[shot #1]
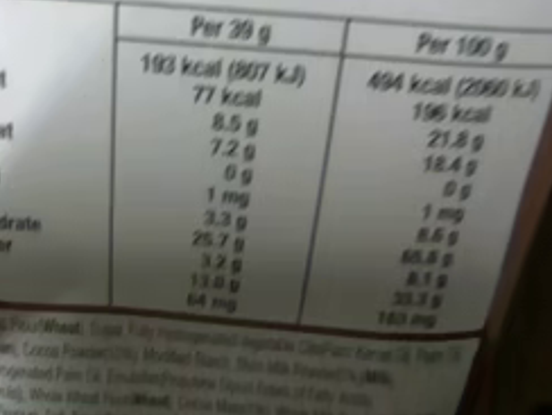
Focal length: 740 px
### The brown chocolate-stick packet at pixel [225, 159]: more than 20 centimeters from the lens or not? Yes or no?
No

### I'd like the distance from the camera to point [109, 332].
Looks like 8.4 centimeters.

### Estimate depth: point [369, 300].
Roughly 8.4 centimeters from the viewpoint.

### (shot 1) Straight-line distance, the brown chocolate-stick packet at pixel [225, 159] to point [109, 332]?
Best guess: 2.6 centimeters.

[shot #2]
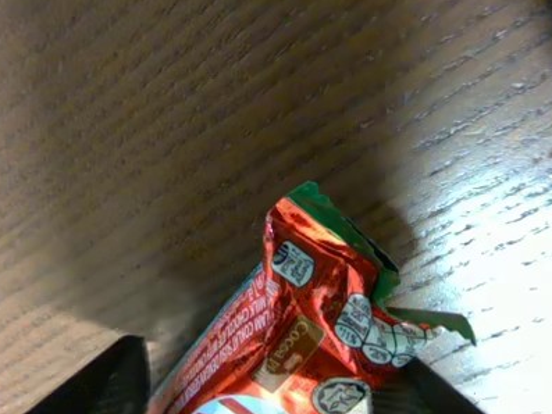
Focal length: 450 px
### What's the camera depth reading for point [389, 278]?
Roughly 7.4 centimeters from the viewpoint.

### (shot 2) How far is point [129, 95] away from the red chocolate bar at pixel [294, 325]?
My estimate is 5.0 centimeters.

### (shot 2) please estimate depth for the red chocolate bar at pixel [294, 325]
That's 7.1 centimeters.

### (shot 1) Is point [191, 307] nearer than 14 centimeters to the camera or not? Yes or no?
Yes

